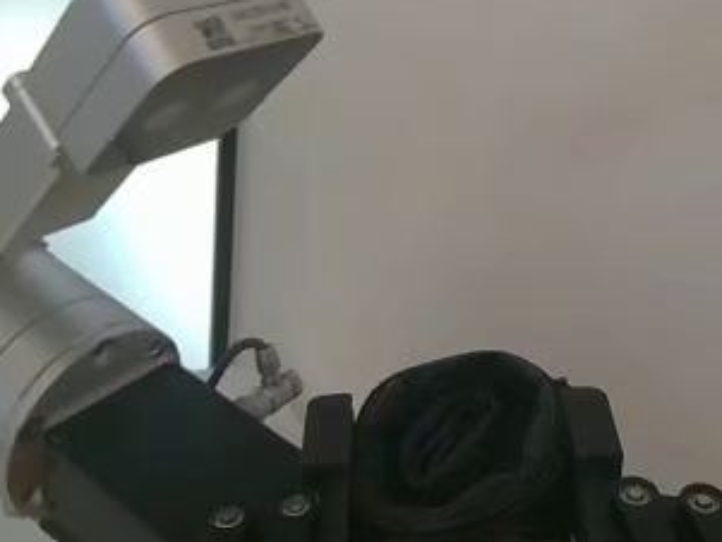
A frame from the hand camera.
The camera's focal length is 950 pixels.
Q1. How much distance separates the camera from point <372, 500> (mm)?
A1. 157mm

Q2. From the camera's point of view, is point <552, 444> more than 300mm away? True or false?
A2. false

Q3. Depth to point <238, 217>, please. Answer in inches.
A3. 36.0in

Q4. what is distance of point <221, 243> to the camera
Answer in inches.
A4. 37.5in

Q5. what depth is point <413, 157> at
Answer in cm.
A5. 57.6cm

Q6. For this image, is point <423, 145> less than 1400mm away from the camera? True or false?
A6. true

